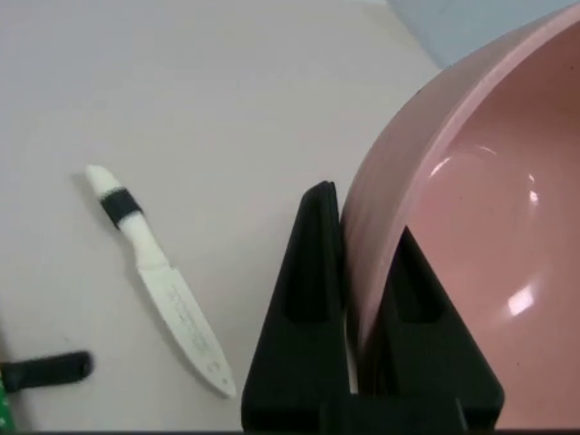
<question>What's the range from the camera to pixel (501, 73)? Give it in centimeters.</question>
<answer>7.6 centimeters</answer>
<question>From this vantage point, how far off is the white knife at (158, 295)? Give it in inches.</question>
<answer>11.9 inches</answer>
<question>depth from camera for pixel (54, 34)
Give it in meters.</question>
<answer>0.443 meters</answer>
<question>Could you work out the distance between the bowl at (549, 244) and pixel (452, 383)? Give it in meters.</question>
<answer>0.119 meters</answer>
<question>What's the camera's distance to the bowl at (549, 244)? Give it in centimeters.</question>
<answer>15.5 centimeters</answer>
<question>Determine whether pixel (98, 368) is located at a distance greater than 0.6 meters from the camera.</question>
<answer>No</answer>
